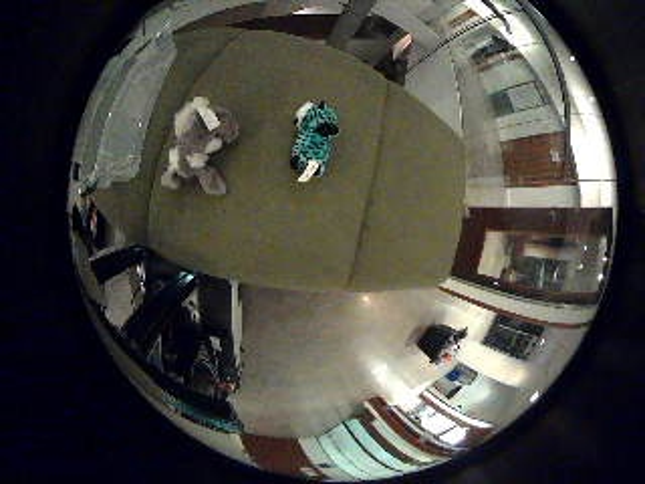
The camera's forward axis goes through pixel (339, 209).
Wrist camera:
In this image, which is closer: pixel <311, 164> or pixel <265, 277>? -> pixel <311, 164>
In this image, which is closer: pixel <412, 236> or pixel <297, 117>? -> pixel <297, 117>
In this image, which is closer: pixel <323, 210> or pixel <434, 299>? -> pixel <323, 210>
